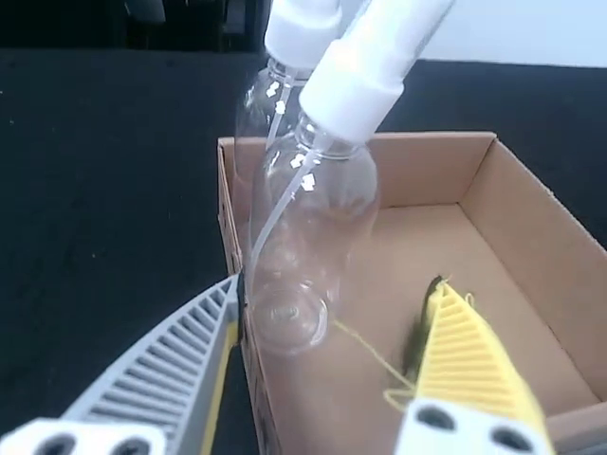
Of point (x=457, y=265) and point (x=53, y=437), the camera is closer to point (x=53, y=437).
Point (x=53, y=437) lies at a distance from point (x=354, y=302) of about 0.173 m.
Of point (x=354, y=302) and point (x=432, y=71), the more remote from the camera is point (x=432, y=71).
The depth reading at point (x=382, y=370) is 0.201 m.
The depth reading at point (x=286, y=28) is 0.140 m.
